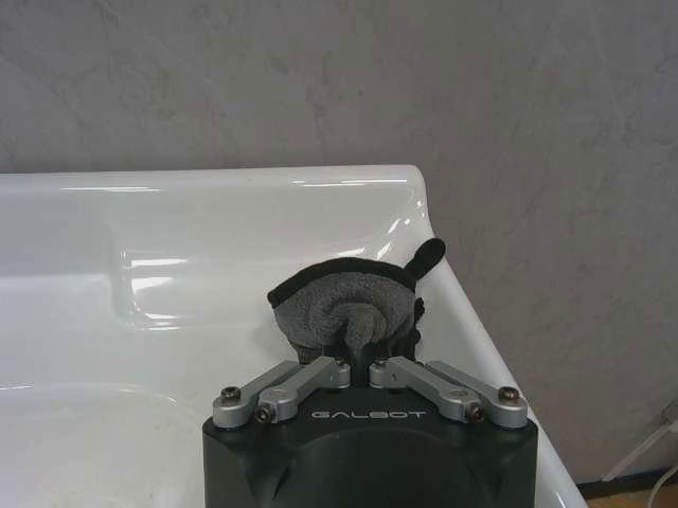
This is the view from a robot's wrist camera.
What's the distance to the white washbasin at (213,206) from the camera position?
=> 11.0 inches
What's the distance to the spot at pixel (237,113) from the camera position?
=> 10.8 inches
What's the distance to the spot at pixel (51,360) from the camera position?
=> 9.7 inches
